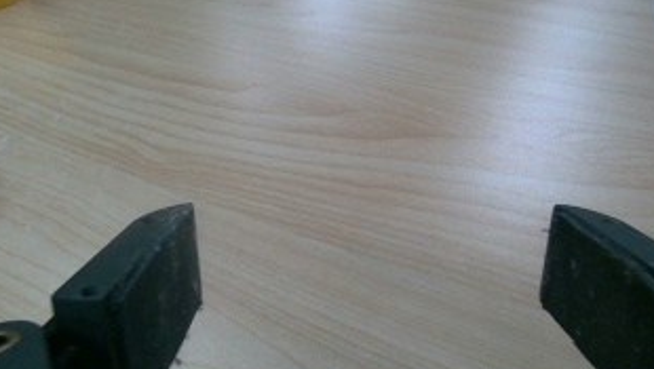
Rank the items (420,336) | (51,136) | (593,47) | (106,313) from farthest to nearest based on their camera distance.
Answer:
(593,47), (51,136), (420,336), (106,313)

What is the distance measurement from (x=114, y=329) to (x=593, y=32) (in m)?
0.320

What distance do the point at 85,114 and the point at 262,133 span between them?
87 millimetres

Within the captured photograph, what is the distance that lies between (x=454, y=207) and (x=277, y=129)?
0.285 ft

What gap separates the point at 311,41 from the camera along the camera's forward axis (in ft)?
0.914

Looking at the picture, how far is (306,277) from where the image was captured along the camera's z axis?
0.486 ft

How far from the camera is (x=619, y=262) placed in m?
0.073

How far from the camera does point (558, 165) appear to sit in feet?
0.624

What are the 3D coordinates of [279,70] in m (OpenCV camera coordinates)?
(-0.025, -0.061, 0.252)

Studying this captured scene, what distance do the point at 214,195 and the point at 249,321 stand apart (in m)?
0.059

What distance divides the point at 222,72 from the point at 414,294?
0.165 metres

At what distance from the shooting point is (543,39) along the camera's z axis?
281mm

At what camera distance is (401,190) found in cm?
17.9

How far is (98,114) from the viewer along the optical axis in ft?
0.721

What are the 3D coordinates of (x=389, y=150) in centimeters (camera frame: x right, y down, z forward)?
(2.7, -1.4, 19.8)

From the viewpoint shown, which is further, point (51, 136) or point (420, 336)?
point (51, 136)

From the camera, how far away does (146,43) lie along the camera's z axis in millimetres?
278

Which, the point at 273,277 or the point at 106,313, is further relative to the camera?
the point at 273,277

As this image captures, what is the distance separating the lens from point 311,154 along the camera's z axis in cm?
19.6

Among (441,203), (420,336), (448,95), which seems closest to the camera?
(420,336)

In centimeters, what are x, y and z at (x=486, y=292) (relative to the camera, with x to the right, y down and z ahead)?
(5.1, 3.4, 14.3)

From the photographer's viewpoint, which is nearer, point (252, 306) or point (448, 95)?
point (252, 306)

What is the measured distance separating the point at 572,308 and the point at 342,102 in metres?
0.161
